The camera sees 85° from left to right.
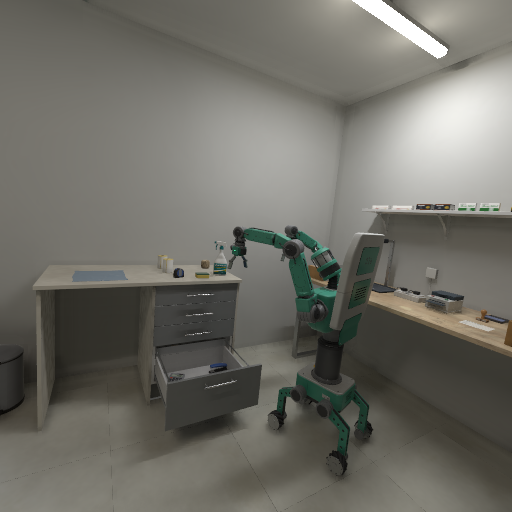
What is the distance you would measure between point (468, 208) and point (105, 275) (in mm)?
2527

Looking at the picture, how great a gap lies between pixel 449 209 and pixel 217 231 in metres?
1.862

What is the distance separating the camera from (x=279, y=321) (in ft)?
10.285

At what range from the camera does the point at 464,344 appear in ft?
6.789

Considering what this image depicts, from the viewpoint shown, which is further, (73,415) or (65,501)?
(73,415)

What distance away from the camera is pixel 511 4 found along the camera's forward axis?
1573 mm

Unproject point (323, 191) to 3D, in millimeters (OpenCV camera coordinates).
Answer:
(765, -731, 3140)

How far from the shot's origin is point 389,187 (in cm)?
262.4

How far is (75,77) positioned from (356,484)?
3068 mm

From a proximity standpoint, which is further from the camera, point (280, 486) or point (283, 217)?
point (283, 217)

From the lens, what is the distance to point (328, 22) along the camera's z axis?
1847 mm

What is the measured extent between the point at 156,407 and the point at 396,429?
1.686m

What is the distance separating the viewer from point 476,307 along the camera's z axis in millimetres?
2008

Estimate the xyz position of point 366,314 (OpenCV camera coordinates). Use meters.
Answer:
(1.126, 0.596, 2.825)

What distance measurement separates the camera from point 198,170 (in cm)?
241.9

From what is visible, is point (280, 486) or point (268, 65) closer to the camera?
point (280, 486)

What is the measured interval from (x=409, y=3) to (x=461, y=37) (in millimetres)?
536

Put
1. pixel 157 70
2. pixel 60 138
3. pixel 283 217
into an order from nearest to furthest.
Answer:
pixel 60 138 < pixel 157 70 < pixel 283 217

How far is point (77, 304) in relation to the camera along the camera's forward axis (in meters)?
2.135

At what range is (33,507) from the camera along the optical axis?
123.7cm

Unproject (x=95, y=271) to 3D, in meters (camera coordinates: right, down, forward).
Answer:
(-1.120, 0.108, 1.935)

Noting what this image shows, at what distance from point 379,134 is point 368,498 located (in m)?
2.839

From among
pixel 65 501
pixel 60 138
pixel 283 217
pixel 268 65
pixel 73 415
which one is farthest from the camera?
pixel 283 217
